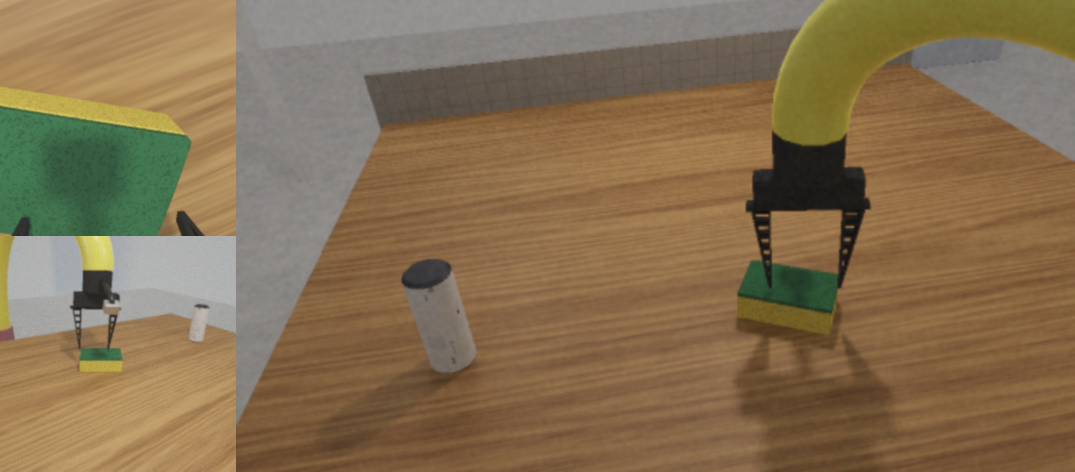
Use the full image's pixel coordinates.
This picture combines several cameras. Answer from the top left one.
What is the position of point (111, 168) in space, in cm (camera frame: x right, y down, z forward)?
(-0.3, 2.5, 15.6)

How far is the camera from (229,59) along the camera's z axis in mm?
191

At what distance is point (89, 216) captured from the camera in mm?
165

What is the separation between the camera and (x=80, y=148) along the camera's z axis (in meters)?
0.150

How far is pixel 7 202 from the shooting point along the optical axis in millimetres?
153

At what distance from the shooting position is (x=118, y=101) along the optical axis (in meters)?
0.188

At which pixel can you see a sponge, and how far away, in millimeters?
(67,168), 152 millimeters

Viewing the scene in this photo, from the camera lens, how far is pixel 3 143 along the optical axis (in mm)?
142

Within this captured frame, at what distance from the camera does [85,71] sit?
17.8cm

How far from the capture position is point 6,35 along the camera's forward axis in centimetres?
16.3
